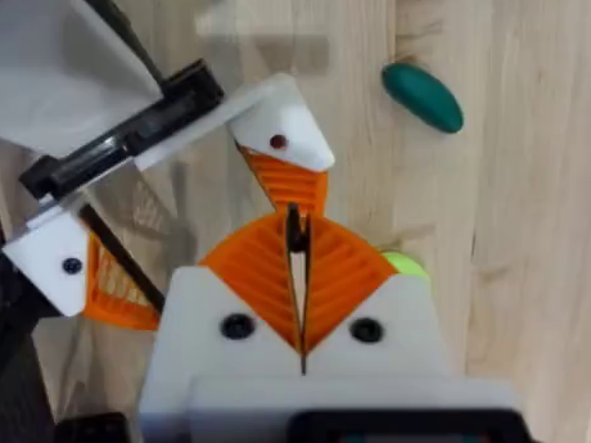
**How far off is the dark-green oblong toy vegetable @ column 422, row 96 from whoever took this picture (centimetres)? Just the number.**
40.9

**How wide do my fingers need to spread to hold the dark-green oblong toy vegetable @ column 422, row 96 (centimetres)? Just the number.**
3.6

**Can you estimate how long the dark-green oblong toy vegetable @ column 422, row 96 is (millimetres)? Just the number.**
90

